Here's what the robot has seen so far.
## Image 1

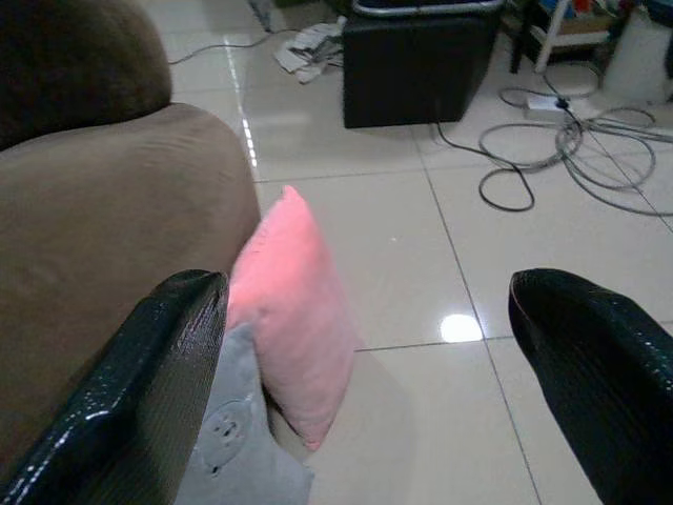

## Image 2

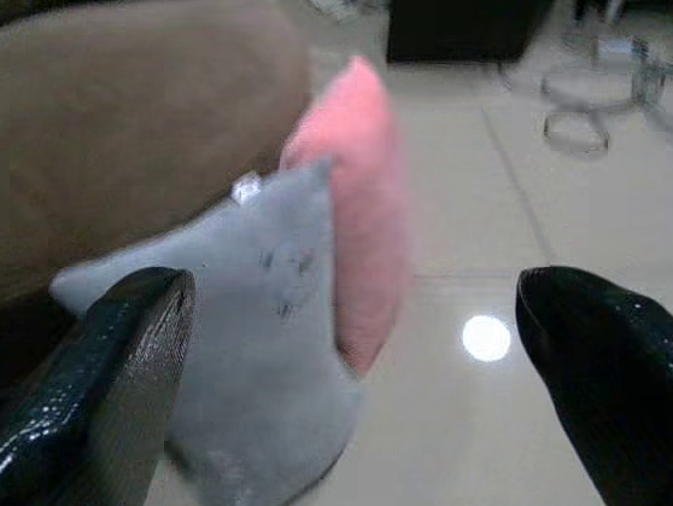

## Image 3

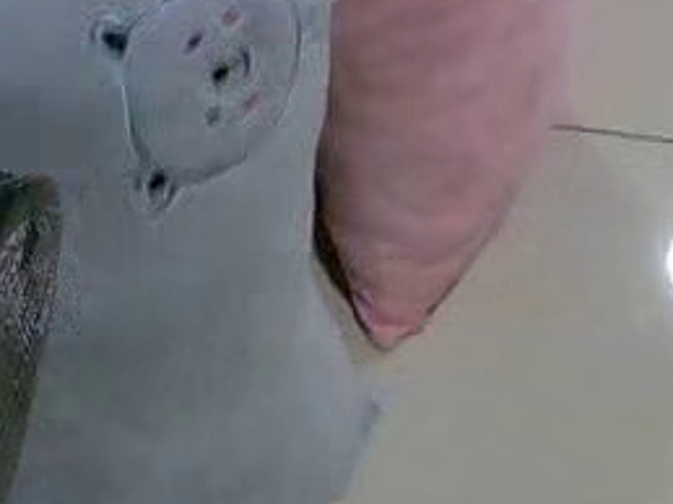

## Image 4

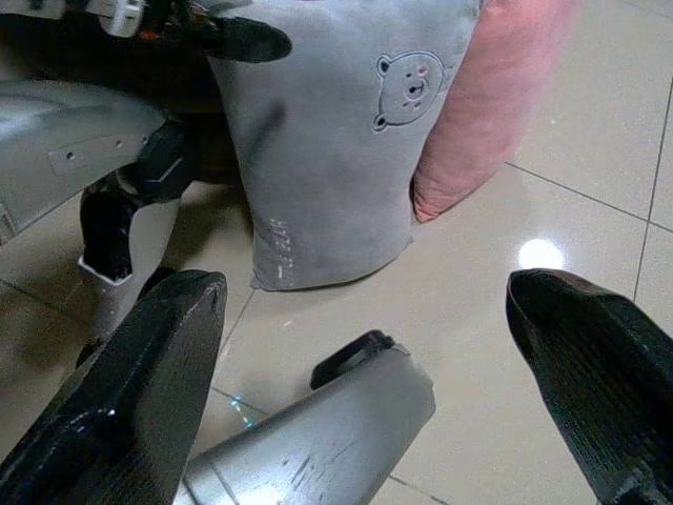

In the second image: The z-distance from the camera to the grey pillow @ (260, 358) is 17 inches.
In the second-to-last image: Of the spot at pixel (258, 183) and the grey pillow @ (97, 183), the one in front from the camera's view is the grey pillow @ (97, 183).
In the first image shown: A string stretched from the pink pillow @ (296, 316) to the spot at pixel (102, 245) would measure 10 inches.
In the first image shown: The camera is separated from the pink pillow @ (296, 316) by 22 inches.
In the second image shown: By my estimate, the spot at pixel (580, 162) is 42 inches from the camera.
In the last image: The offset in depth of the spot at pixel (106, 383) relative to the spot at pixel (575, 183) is -27 inches.
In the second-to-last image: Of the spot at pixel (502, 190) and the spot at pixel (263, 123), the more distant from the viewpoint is the spot at pixel (502, 190).
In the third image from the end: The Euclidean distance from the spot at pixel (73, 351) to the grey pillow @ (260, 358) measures 15 inches.
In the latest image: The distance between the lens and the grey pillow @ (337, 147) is 16 inches.
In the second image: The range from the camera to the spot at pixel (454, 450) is 26 inches.
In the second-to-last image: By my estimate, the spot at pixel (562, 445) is 24 inches from the camera.
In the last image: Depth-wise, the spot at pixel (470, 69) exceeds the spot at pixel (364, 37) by 5 inches.
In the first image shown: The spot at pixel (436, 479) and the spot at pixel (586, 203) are 31 inches apart.
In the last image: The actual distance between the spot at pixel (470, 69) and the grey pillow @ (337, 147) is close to 7 inches.
